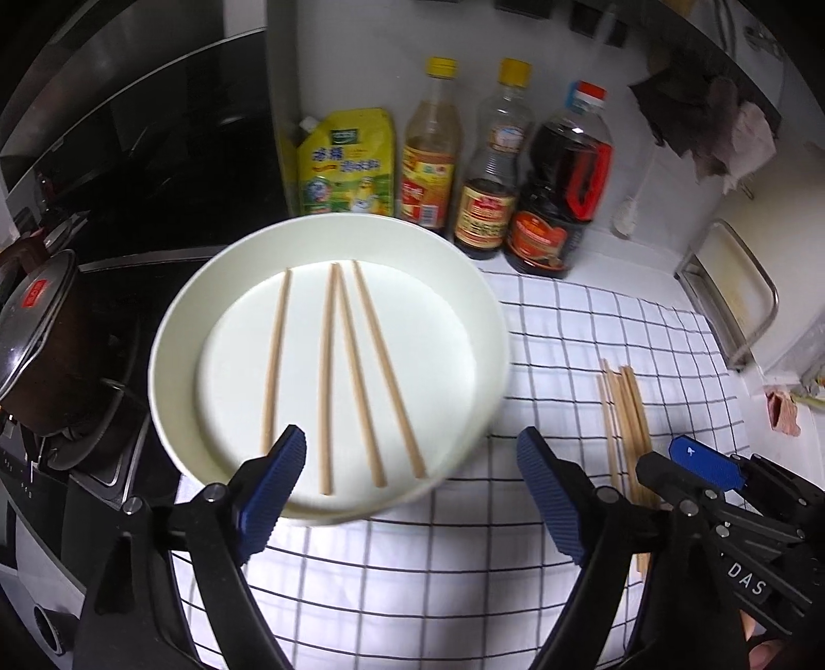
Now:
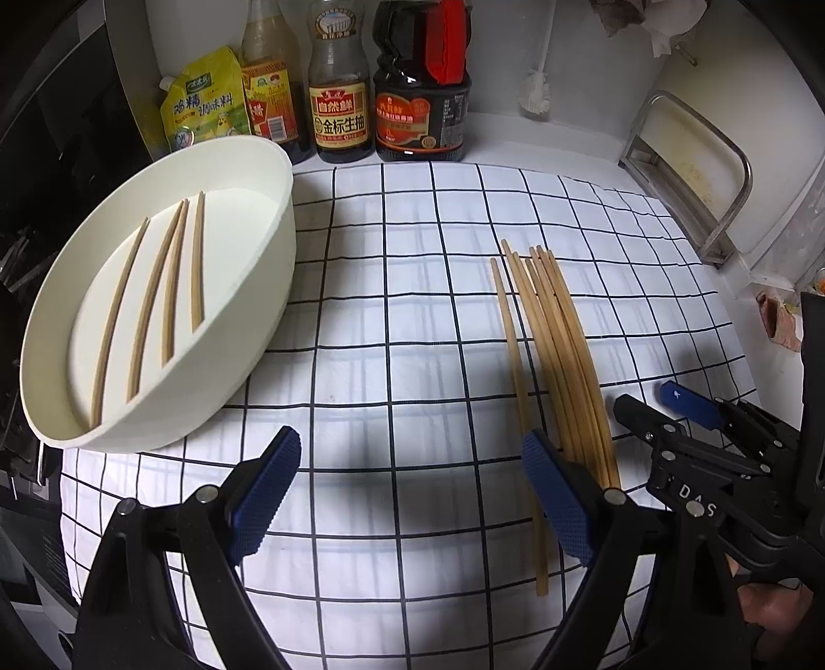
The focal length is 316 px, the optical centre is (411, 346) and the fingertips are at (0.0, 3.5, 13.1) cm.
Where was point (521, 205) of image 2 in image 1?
[615, 328]
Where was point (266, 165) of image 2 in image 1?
[446, 265]
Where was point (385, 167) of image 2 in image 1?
[522, 280]
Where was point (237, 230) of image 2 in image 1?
[412, 318]
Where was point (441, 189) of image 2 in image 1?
[563, 308]
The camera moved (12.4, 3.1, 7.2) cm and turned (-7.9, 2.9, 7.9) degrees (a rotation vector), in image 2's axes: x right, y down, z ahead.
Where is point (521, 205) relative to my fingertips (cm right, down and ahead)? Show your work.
In image 1: (615, 328)
Lens distortion: too large to triangulate
Depth by eye ≈ 26.4 cm
Right of the camera ≈ 10.3 cm
Down from the camera ≈ -13.2 cm
From the fingertips = (right, down, depth) - fingertips = (10.3, -13.2, 26.4) - (0.0, 3.5, 13.1) = (10.3, -16.7, 13.3) cm
Is that point where the fingertips would close? no
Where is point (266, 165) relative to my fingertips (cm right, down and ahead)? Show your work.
In image 1: (446, 265)
Lens distortion: too large to triangulate
Depth by eye ≈ 20.6 cm
Right of the camera ≈ -11.7 cm
Down from the camera ≈ -14.7 cm
From the fingertips = (right, down, depth) - fingertips = (-11.7, -14.7, 20.6) - (0.0, 3.5, 13.1) = (-11.7, -18.2, 7.5) cm
Is that point where the fingertips would close? no
